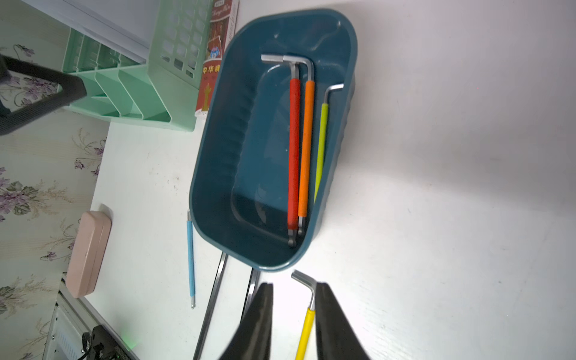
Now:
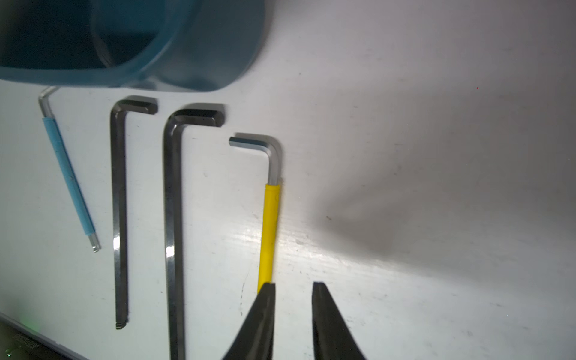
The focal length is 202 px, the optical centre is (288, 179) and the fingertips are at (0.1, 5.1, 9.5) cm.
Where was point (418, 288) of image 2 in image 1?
out of view
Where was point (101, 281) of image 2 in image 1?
[188, 329]
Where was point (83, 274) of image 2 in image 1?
[178, 319]
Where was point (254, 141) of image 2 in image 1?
[305, 281]
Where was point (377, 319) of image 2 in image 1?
out of view
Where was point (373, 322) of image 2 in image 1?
out of view
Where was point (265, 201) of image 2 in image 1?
[305, 319]
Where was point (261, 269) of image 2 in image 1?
[297, 357]
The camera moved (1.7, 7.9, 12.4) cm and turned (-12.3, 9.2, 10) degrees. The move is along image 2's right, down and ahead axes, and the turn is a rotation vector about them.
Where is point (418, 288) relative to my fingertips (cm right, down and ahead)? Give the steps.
In image 1: out of view, so can't triangulate
Depth by eye ≈ 11.9 cm
Right of the camera ≈ 7.7 cm
Down from the camera ≈ 6.0 cm
From the fingertips = (right, down, depth) - fingertips = (7.7, 6.0, 11.9) - (0.1, 5.1, 9.5) = (7.6, 0.9, 2.4) cm
Between the fingers? no
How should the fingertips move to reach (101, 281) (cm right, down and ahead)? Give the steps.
In image 1: (188, 329)
Lens distortion: small
Without the rotation = (188, 329) rotated by (12.3, -9.2, -10) degrees = (185, 295)
Shift in x = 185 - 101 = 84 px
Pixels from centre = 185 - 288 = -103 px
Depth = (focal length · move right - pixels from centre · move ahead) / shift = (202 · 1.7 - (-103) · 12.4) / 84 = (343.4 - (-1277.2)) / 84 = 1620.6 / 84 = 19.3 cm
Right of the camera ≈ -17.9 cm
Down from the camera ≈ 9.2 cm
From the fingertips = (right, down, depth) - fingertips = (-17.9, 9.2, 19.3) - (0.1, 5.1, 9.5) = (-18.0, 4.1, 9.8) cm
Between the fingers? no
